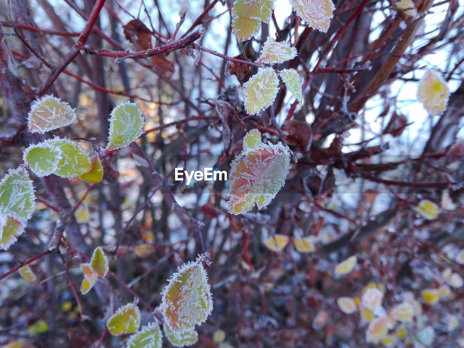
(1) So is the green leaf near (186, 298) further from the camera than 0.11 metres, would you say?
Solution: Yes
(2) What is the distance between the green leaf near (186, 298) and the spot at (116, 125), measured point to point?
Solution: 0.074 metres
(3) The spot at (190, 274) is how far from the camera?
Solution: 0.142 metres
